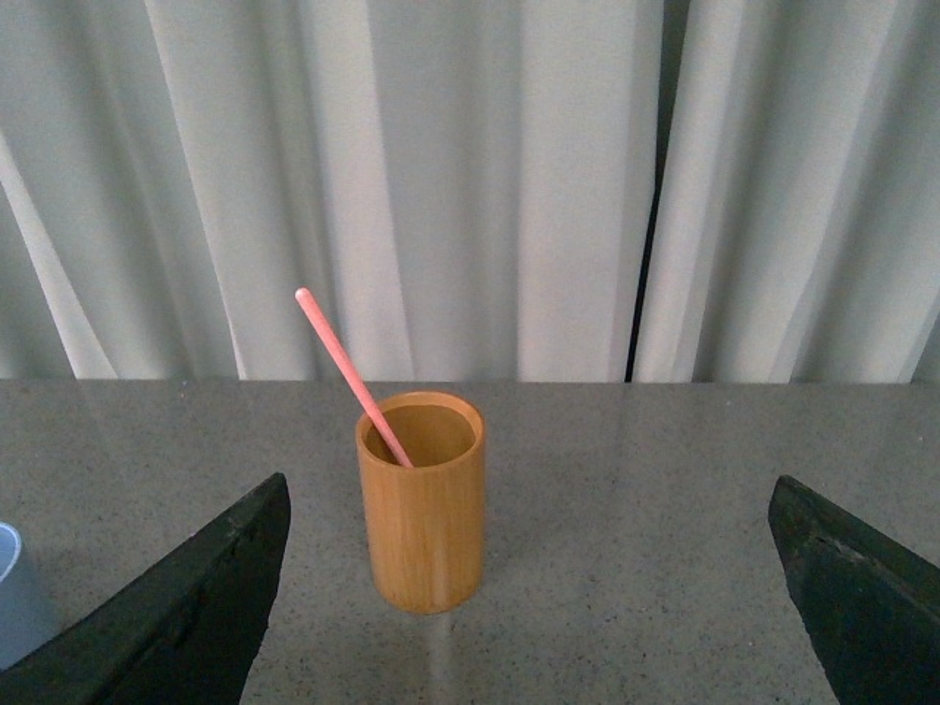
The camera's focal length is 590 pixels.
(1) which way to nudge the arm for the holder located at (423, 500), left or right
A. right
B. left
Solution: B.
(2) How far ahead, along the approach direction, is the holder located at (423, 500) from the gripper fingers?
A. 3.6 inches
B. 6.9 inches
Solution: B.
